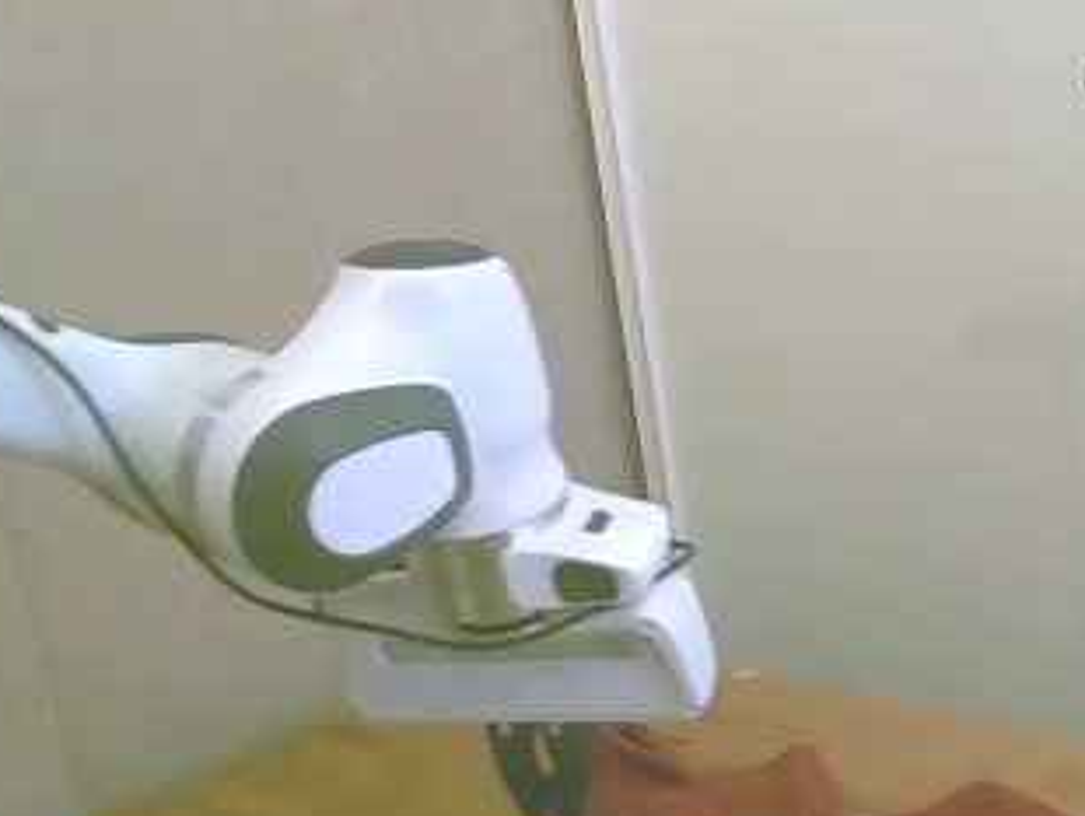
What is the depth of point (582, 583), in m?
0.667
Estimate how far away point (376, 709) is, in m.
0.746
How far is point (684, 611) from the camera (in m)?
0.695
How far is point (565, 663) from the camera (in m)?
0.709
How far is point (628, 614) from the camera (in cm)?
67.7
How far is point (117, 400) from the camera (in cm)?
63.0
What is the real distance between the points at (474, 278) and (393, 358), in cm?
5.3
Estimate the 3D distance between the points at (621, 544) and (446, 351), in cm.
12.9
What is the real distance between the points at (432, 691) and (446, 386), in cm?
19.4
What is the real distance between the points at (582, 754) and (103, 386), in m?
0.307
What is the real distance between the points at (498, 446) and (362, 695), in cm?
18.8
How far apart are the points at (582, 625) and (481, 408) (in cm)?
12.8
